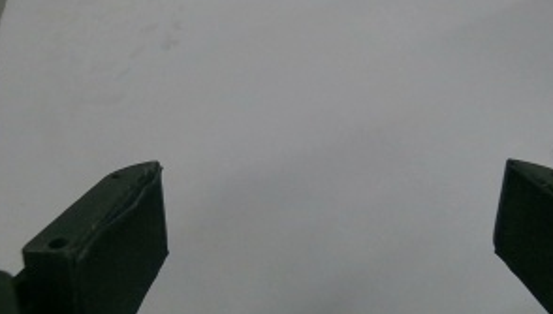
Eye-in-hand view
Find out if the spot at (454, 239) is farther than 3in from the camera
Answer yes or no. yes
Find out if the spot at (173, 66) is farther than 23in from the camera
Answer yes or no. no
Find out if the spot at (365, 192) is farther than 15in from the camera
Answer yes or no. no
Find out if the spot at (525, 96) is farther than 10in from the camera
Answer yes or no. no
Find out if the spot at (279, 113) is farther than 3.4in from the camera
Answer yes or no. yes
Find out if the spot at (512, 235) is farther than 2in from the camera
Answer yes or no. yes
